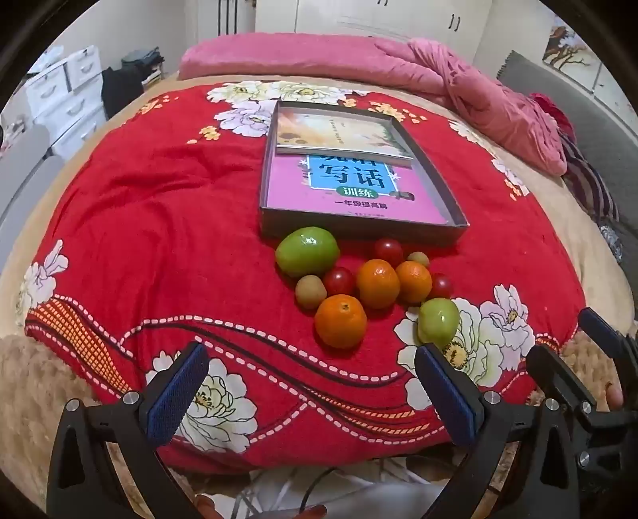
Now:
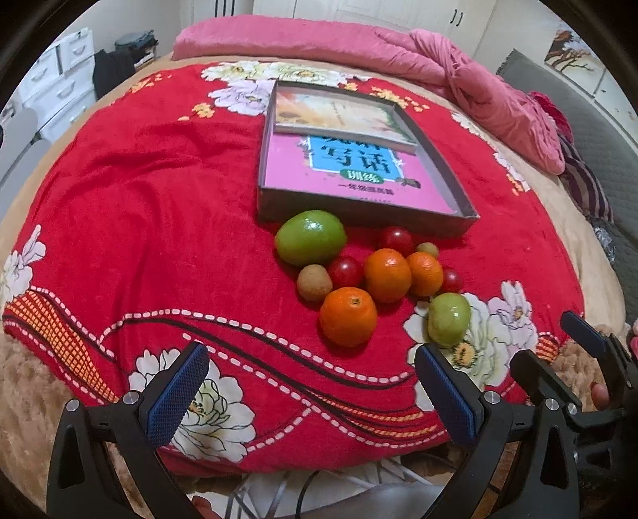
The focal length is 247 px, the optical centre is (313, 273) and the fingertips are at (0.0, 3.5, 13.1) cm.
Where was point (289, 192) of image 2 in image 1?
[288, 211]
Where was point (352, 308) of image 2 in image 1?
[342, 313]
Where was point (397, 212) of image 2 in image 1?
[390, 224]
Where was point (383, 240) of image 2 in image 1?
[375, 251]
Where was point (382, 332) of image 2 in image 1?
[374, 335]
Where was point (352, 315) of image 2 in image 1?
[341, 320]
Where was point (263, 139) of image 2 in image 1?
[264, 161]
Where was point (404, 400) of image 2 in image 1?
[395, 398]
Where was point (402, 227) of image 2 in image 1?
[393, 239]
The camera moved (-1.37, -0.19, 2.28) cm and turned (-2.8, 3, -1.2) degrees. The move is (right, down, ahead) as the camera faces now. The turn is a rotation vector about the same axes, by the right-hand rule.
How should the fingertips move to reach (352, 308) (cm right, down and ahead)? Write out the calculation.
Same point in image 1: (342, 313)
Lens distortion: small
With the camera's turn undone = (342, 313) rotated by (2.8, -3, 1.2) degrees = (328, 301)
Parallax in x = 328 - 352 = -24 px
Pixels from centre = 328 - 313 = 15 px
Depth = (focal length * move right - pixels from centre * move ahead) / parallax = (247 * (-1.37) - 15 * 2.28) / (-24) = (-338.39 - 34.2) / (-24) = -372.59 / (-24) = 15.5 cm
Right of the camera = (x - centre x) * depth / focal length = (352 - 313) * 15.5 / 247 = 2.4 cm
Down from the camera = (y - centre y) * depth / focal length = (308 - 273) * 15.5 / 247 = 2.2 cm
From the fingertips = (right, down, depth) - fingertips = (2.4, 2.2, 15.5) - (0.0, 3.5, 13.1) = (2.4, -1.3, 2.4) cm
Between the fingers? no
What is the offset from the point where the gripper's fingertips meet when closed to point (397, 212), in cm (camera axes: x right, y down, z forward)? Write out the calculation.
Same point in image 1: (390, 224)
Lens distortion: too large to triangulate
Depth by eye: about 20.1 cm
Right of the camera: about 7.3 cm
Down from the camera: about -5.3 cm
From the fingertips = (right, down, depth) - fingertips = (7.3, -5.3, 20.1) - (0.0, 3.5, 13.1) = (7.3, -8.8, 7.0) cm
Between the fingers? no
